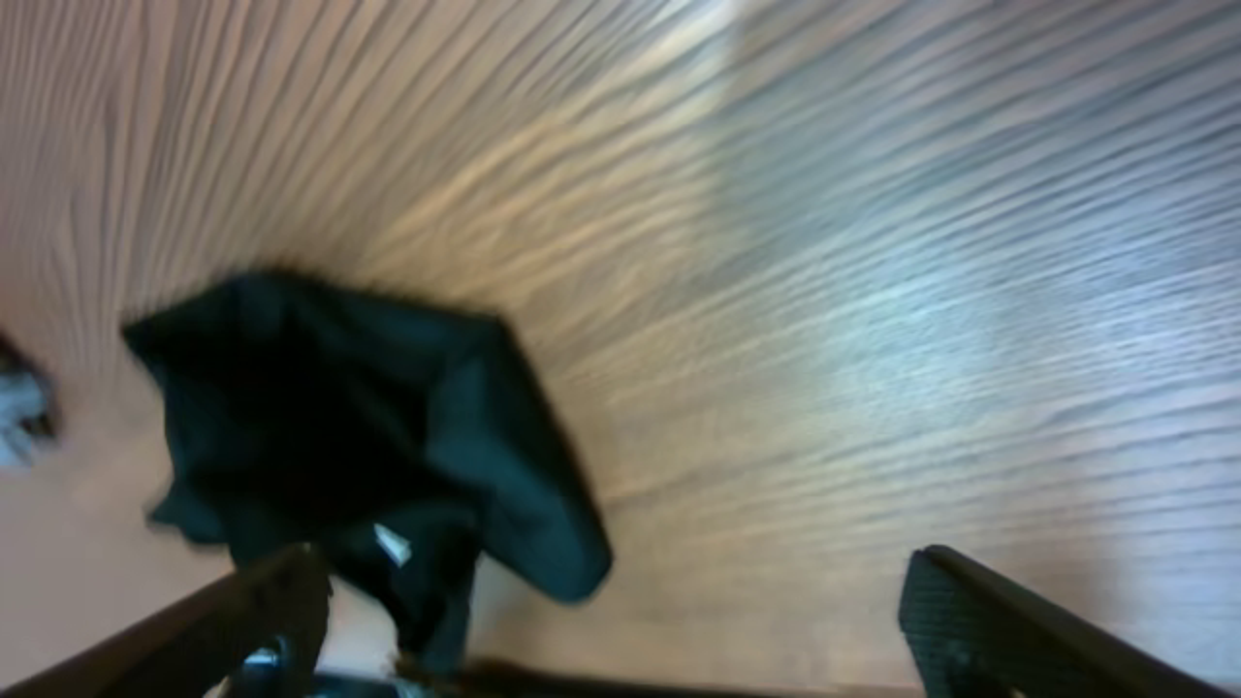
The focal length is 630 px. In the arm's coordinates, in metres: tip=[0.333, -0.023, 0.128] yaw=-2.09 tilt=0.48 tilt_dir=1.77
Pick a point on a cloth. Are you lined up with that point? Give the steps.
Cloth: at (359, 425)
Where the gripper would land: (783, 185)
Error right in the image ≈ -0.181 m
Error up in the image ≈ -0.155 m
Image right, in the arm's axes = (cos(yaw), sin(yaw)) = (cos(-2.09), sin(-2.09)) = (-0.496, -0.868)
Image up, in the arm's axes = (-sin(yaw), cos(yaw)) = (0.868, -0.496)
Move = error right · image right + error up · image up = -0.181 · (-0.496, -0.868) + (-0.155) · (0.868, -0.496) = (-0.045, 0.234) m
New position = tip + move = (0.333, -0.023) + (-0.045, 0.234) = (0.288, 0.211) m
Length of the move = √((-0.045)² + 0.234²) = 0.238 m
Lined up (within 0.02 m)? 0.238 ≥ 0.02, so no
